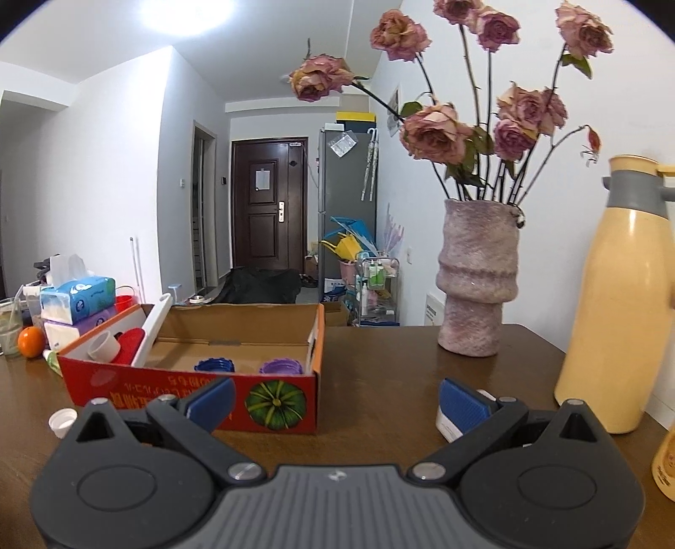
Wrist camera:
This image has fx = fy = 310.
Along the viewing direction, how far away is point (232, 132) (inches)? 159.4 in or so.
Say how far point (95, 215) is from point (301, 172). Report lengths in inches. That's roughly 116.3 in.
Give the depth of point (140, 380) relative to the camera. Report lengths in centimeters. Point (140, 380) sits about 26.7 cm away.
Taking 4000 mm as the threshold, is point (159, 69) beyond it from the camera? no
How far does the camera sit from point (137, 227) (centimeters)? About 234.5 cm from the camera.
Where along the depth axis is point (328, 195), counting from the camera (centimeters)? 286.8 cm.
